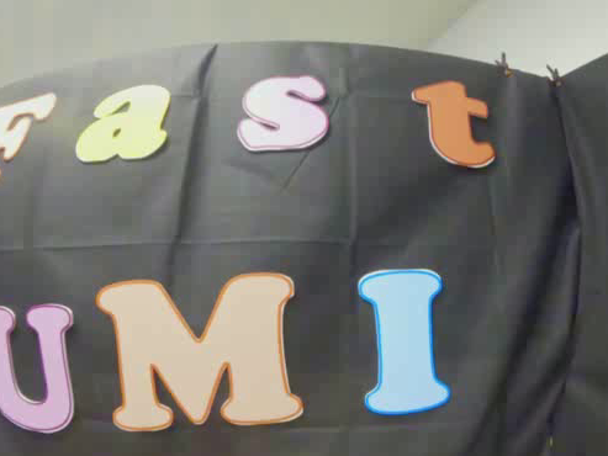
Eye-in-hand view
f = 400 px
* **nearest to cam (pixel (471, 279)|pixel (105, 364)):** pixel (105, 364)
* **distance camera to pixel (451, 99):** 0.959m
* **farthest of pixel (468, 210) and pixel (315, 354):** pixel (468, 210)
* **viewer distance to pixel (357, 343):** 0.719m
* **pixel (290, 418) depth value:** 0.658m
